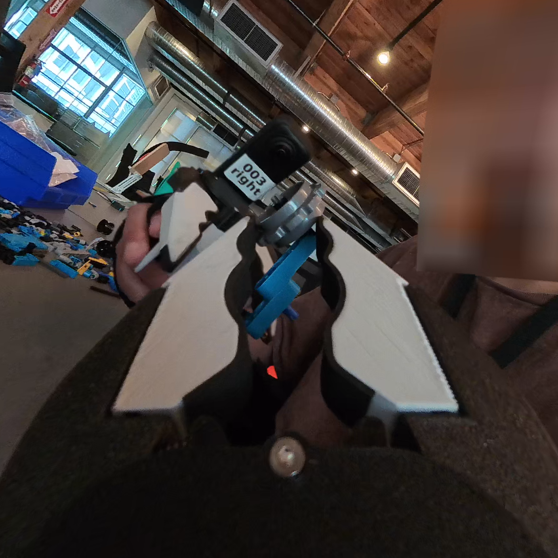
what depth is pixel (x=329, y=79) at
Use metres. 4.019 m.
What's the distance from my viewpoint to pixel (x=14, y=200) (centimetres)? 52.3 cm.
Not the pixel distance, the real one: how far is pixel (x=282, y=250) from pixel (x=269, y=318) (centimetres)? 20.7 cm.
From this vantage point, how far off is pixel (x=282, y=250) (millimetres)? 339 mm.
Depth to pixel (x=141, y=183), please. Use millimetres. 2213 mm.
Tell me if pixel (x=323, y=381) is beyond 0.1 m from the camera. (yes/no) No.
